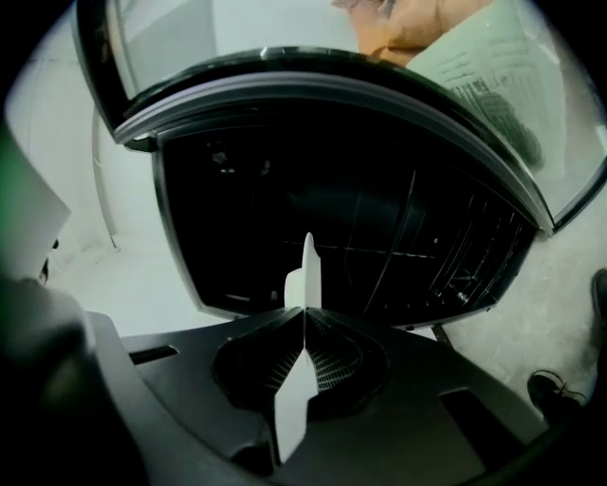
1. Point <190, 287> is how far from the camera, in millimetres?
Approximately 258 millimetres.
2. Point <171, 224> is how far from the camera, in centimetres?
Approximately 18.9 centimetres.
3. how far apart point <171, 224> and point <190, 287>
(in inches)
Approximately 5.9 inches.
